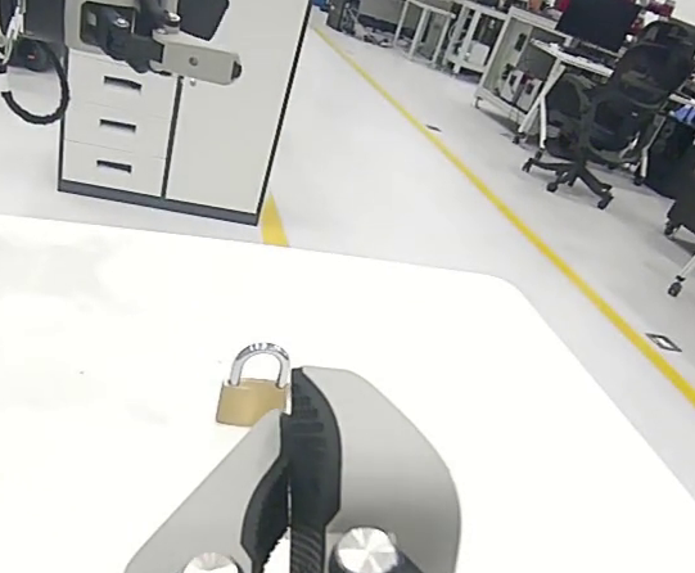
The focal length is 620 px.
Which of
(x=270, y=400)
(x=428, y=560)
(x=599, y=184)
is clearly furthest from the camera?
(x=599, y=184)

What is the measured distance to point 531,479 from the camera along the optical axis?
0.425 m

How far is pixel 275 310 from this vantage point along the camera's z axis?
0.533m

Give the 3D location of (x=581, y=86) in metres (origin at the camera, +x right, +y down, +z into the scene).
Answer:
(1.497, -1.248, 4.520)

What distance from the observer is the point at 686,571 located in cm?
38.7

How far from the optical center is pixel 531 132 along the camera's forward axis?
5.184 meters

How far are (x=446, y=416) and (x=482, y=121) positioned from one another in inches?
205.59

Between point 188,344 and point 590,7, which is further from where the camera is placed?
point 590,7

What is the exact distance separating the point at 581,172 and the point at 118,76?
3307 millimetres

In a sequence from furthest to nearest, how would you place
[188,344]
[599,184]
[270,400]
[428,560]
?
[599,184] → [188,344] → [270,400] → [428,560]

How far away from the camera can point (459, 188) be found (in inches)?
151.88

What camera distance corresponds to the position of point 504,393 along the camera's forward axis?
0.517 meters

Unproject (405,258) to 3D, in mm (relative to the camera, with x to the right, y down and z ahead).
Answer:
(248, -100, 2729)

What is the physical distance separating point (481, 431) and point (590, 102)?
14.628ft

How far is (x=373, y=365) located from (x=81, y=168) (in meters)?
2.099

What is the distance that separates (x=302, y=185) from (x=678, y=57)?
271.2cm

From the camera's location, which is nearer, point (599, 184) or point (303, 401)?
point (303, 401)

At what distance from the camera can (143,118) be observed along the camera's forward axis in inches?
88.04

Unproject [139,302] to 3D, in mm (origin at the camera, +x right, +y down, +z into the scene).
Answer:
(-164, 12, 489)

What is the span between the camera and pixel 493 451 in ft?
1.450

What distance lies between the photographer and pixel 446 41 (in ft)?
20.223

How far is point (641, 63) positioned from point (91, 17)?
460.9 cm
